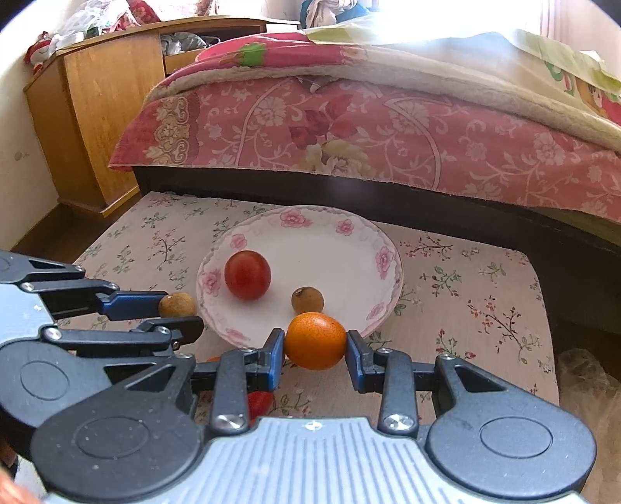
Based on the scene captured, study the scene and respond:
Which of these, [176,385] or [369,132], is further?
[369,132]

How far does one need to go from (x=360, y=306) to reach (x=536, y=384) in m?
0.174

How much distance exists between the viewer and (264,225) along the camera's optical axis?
0.305m

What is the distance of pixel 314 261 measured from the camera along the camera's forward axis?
28.5cm

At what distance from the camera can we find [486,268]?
10.58 inches

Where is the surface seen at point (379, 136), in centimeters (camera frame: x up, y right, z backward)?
(14.3, 7.2, -28.2)

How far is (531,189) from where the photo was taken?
0.238 metres

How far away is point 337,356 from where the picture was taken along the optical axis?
0.425 feet

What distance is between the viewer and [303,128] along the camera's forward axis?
0.997ft

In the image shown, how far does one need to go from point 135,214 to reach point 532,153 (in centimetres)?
52.9

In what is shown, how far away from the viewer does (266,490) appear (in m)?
0.038

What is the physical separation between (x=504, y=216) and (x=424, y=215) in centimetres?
9.6

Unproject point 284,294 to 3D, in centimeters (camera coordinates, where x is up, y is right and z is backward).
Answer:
(-2.3, -2.6, -26.0)

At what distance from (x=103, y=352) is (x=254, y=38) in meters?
0.390

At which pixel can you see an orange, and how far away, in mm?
(315,340), 127 mm

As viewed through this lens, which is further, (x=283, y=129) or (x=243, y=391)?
(x=283, y=129)

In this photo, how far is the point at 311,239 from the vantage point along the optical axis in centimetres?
30.5

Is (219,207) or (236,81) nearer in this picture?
(236,81)
